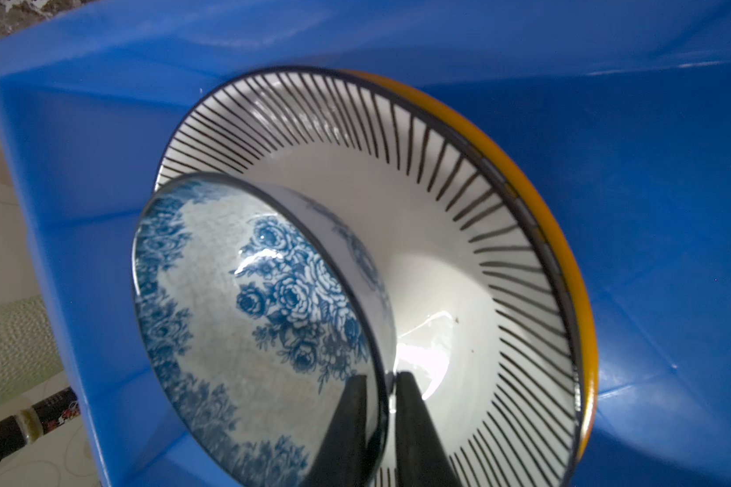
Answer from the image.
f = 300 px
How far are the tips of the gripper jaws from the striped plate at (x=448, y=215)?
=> Approximately 59 mm.
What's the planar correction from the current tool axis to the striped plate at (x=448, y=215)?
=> Right: 25 mm, then up: 42 mm.
